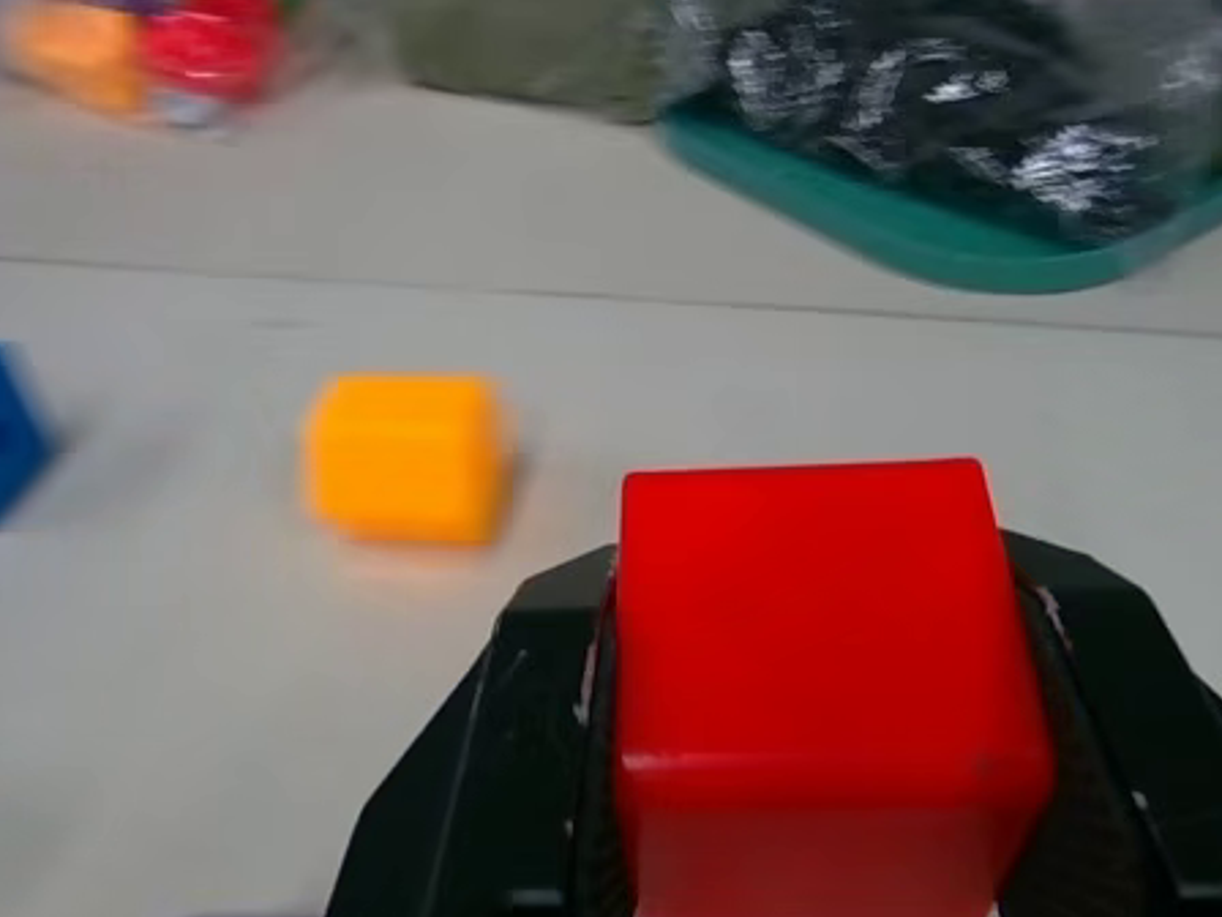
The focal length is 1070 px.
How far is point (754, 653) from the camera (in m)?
0.07
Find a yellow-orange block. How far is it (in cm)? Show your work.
Pixel: (72, 47)
Endpoints: (68, 97), (86, 6)
Size in the image = √((86 - 68)² + (97 - 6)²) = 93 px
Actual size ≈ 3.5 cm
Distance = focal length × actual size / size in the image = 1070 × 3.5 / 93 = 40.3 cm
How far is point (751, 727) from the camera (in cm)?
7.1
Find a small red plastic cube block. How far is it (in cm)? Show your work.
Pixel: (836, 749)
Endpoints: (617, 694), (1037, 694)
Size in the image = 1037 - 617 = 420 px
Actual size ≈ 2.8 cm
Distance = focal length × actual size / size in the image = 1070 × 2.8 / 420 = 7.1 cm
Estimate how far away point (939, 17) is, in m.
0.35
